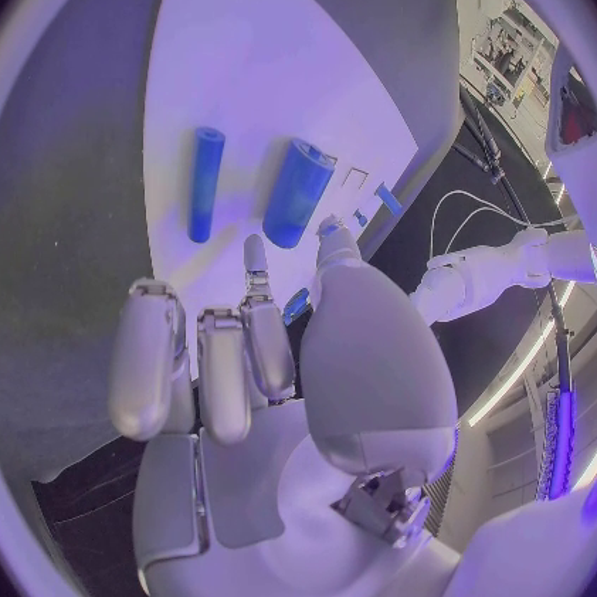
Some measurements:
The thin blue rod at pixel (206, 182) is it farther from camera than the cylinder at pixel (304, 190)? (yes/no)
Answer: No.
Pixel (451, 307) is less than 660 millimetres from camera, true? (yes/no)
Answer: Yes.
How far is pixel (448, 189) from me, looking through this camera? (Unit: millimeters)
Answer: 538 millimetres.
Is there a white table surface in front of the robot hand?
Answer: Yes, a white surface that looks purplish in the light is in front of the hand.
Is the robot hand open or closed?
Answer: Open, not gripping anything
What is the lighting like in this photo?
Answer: The scene has a strong purple tint, with bright light on the table and darker areas around it.
